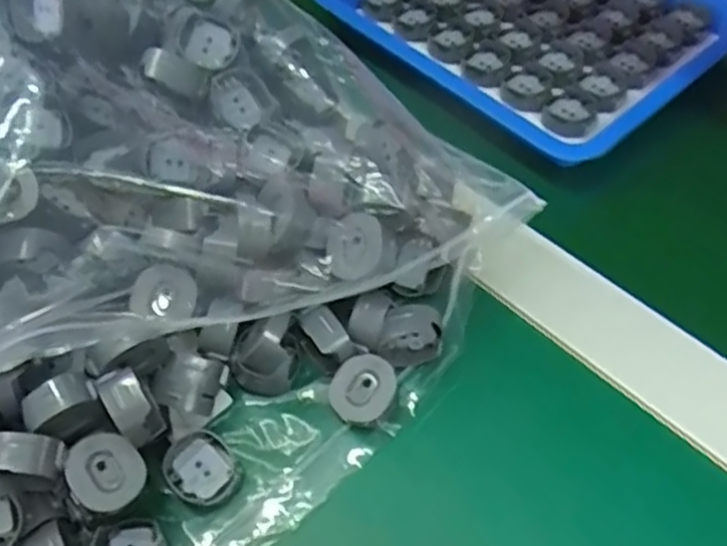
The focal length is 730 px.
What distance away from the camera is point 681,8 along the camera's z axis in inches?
16.88

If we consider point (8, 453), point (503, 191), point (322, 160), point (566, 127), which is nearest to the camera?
point (8, 453)

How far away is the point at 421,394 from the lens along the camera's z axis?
0.998ft

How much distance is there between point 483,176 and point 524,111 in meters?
0.102

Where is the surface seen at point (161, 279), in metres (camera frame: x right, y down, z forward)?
(-0.081, 0.003, 0.292)

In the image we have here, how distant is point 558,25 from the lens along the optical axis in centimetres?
43.1

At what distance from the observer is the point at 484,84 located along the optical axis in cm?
41.4

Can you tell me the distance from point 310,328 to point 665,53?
26.5 cm

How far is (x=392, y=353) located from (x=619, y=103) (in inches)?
7.65

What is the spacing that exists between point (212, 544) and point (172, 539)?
0.016 metres

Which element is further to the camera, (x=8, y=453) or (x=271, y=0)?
(x=271, y=0)

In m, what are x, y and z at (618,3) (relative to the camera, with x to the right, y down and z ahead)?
(0.154, -0.163, 0.439)

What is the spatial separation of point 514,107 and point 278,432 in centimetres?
22.4

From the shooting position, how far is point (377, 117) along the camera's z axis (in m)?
0.298

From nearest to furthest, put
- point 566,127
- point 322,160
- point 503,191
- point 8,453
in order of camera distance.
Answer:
1. point 8,453
2. point 322,160
3. point 503,191
4. point 566,127

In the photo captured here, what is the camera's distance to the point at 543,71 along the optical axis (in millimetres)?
409

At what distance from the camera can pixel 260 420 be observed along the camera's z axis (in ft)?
0.993

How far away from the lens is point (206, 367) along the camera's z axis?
0.968 feet

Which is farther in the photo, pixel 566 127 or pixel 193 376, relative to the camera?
pixel 566 127

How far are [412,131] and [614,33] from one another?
0.608 feet

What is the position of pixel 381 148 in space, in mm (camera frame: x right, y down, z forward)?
(7, -52, 301)

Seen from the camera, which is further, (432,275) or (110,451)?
(432,275)

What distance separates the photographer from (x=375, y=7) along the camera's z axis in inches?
18.04
